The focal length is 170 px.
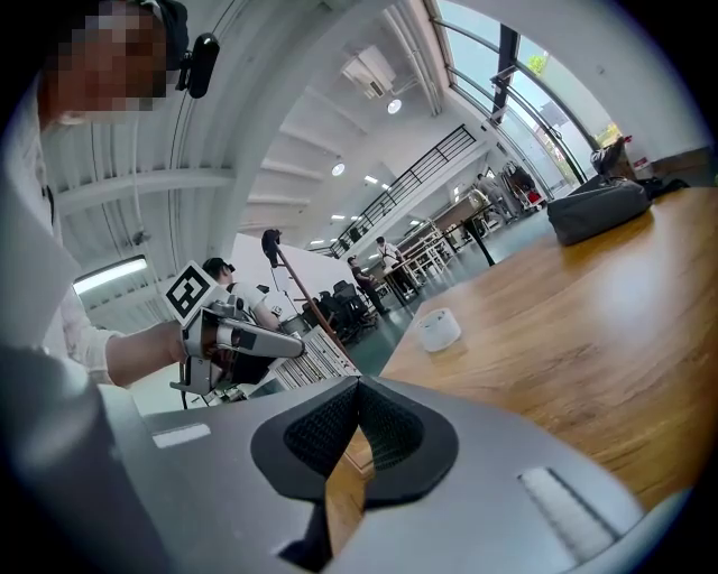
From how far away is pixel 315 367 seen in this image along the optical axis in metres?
0.208

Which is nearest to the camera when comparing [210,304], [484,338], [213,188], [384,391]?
[384,391]

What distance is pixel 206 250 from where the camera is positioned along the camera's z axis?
2.152 m

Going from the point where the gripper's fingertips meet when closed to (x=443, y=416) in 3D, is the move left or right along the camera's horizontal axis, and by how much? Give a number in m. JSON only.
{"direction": "right", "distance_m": 0.040}

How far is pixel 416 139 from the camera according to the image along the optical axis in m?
4.312

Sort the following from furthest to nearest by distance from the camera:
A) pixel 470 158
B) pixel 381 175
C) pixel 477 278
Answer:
pixel 381 175 → pixel 470 158 → pixel 477 278

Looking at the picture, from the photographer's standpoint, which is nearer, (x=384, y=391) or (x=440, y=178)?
(x=384, y=391)

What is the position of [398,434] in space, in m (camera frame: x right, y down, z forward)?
(0.018, 0.068, 0.065)

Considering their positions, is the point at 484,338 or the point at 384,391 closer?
the point at 384,391

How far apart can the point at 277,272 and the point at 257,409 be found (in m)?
2.753

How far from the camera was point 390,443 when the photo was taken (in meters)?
0.069

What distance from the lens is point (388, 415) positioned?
0.236 ft

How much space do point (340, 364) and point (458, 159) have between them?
21.623 feet

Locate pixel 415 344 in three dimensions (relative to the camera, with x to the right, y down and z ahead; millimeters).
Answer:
(166, 163, 478)

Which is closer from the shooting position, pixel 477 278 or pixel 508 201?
pixel 477 278

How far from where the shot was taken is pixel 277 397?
7.0 centimetres

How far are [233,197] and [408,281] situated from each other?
3.433 meters

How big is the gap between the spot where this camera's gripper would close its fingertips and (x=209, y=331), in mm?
179

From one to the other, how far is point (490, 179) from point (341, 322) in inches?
214.76

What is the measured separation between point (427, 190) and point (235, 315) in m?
6.216

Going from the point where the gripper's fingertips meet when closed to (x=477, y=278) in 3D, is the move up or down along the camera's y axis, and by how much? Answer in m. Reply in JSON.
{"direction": "up", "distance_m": 0.101}

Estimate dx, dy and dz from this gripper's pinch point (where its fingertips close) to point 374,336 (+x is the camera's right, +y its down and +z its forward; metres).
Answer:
(0.233, 0.683, 2.486)

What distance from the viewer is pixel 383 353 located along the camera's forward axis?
1.827 metres

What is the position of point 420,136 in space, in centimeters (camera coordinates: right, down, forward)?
(196.5, -501.1, 422.3)

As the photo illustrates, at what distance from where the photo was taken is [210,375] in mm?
152

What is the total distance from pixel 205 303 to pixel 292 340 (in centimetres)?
11.3

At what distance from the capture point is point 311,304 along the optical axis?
1.123 m
